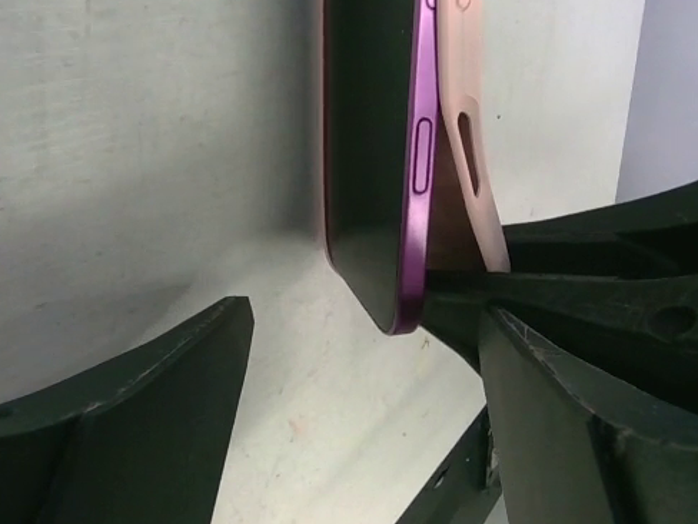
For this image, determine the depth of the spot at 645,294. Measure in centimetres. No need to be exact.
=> Roughly 12 cm.
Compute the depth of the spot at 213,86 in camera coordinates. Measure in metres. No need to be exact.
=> 0.15 m from the camera.
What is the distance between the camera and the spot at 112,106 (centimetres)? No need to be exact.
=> The camera is 13 cm from the spot at 112,106.
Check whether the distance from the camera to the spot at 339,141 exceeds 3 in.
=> yes
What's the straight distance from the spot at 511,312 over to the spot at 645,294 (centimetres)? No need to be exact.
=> About 3 cm, straight-line.
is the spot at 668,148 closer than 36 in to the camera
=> yes
